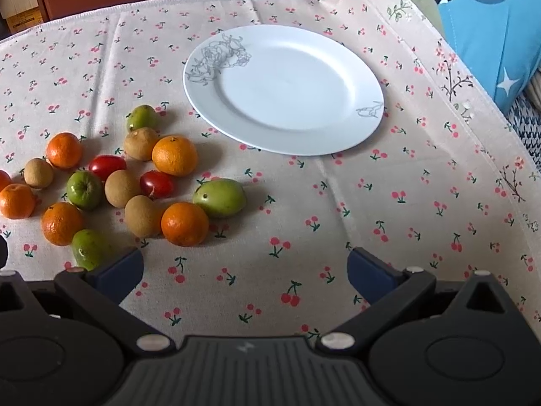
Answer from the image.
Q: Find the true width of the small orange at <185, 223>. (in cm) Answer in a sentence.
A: I'd estimate 3.1 cm.
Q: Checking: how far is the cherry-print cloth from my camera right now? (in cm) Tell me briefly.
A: Maybe 25.0 cm.
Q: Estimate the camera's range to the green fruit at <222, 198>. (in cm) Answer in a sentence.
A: The green fruit at <222, 198> sits about 21.0 cm away.
